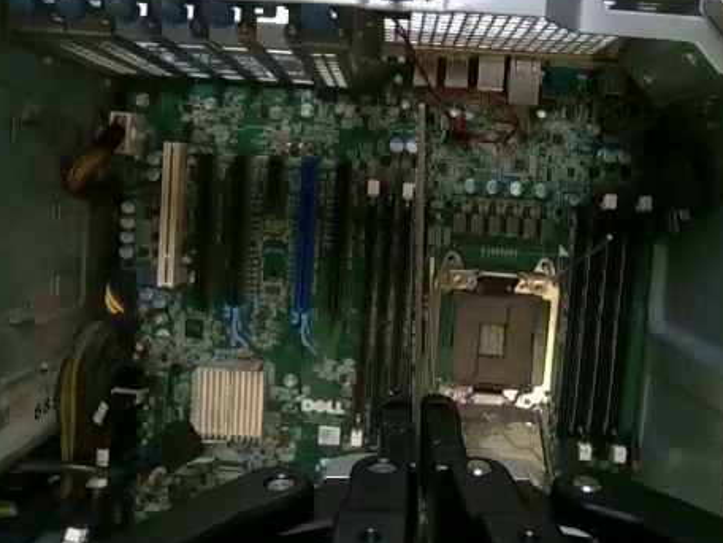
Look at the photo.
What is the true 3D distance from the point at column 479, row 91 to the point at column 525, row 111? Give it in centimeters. About 3.5 centimeters, straight-line.
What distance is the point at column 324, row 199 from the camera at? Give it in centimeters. About 37.5 centimeters from the camera.
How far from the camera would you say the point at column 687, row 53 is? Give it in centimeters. Close to 24.9 centimeters.
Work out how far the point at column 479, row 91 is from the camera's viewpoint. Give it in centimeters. It's about 34.8 centimeters away.
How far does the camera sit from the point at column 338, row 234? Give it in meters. 0.377 meters, roughly.
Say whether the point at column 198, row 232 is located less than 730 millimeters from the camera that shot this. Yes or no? Yes
